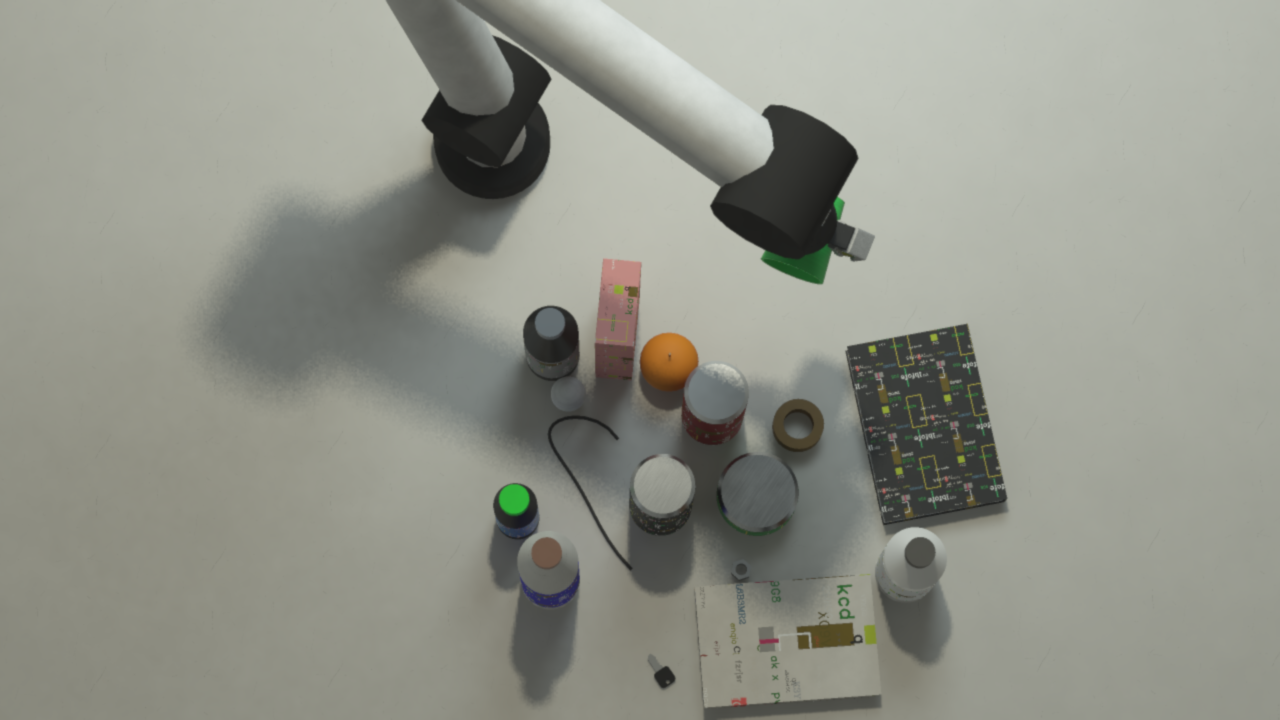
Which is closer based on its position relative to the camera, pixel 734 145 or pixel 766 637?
pixel 734 145

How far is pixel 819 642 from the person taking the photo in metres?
2.794

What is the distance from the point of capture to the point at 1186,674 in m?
2.812

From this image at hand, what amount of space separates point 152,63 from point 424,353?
442mm

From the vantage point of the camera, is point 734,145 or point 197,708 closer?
point 734,145

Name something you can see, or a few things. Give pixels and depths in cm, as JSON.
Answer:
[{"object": "bottle", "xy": [549, 570], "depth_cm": 265.4}]

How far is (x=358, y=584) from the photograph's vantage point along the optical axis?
111.10 inches

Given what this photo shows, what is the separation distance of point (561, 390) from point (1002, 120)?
0.570m

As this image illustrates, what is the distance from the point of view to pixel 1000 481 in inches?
111.48

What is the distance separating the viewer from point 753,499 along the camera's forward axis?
2811 mm

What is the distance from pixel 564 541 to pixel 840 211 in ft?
1.399

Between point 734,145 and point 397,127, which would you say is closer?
point 734,145

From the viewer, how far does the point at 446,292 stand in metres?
2.892

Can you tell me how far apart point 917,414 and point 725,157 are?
1.866 feet

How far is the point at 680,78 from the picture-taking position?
7.768 ft

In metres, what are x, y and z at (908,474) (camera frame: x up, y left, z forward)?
(-0.120, -0.281, 2.832)

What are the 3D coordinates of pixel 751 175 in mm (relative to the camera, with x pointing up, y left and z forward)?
(162, -98, 2378)

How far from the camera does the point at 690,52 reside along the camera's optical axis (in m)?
2.955
